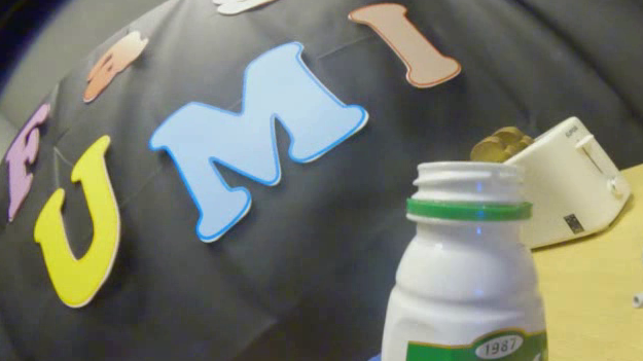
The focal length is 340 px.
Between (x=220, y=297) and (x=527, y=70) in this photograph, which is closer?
(x=220, y=297)

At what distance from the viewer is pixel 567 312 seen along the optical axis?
0.242m

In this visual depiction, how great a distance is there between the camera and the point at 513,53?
27.43 inches

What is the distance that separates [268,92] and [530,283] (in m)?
0.669

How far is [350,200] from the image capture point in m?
0.608

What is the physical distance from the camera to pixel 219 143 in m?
0.647

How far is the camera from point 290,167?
2.055ft

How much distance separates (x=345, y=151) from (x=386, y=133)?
9.2 cm

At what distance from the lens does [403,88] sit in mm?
678

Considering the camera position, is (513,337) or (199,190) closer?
(513,337)

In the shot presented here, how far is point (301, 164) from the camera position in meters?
0.627

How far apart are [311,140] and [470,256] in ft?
1.893

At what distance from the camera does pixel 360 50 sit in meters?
0.709

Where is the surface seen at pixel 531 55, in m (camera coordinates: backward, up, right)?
(-0.672, 0.393, 0.475)

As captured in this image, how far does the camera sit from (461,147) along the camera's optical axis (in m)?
0.643

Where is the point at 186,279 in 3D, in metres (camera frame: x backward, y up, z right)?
(-0.593, -0.190, -0.281)

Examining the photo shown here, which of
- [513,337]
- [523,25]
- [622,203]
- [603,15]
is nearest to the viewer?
[513,337]

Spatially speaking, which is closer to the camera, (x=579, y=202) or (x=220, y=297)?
(x=579, y=202)

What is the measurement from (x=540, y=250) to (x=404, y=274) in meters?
0.549

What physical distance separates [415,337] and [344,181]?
541 mm

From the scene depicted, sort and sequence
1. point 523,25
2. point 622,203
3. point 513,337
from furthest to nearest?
point 523,25 → point 622,203 → point 513,337

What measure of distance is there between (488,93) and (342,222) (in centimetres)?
47.0

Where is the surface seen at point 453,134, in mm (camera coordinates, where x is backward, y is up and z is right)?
(-651, 115, 264)
